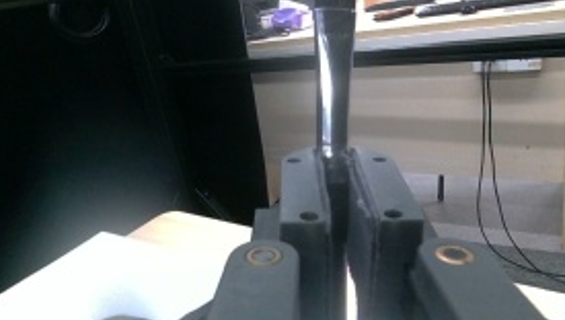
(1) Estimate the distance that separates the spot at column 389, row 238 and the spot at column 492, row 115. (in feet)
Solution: ~4.5 feet.
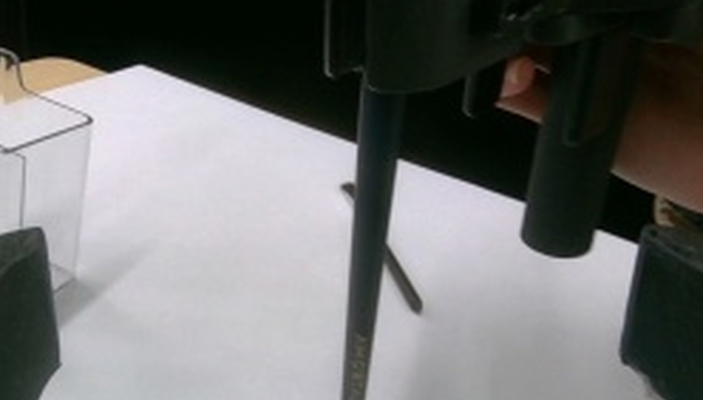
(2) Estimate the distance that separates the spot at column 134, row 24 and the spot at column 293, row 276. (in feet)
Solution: ~3.3 feet.
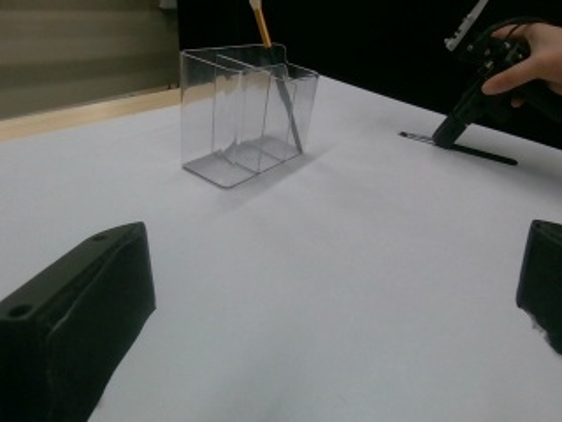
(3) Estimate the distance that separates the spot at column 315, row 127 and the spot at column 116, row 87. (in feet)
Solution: ~4.7 feet.
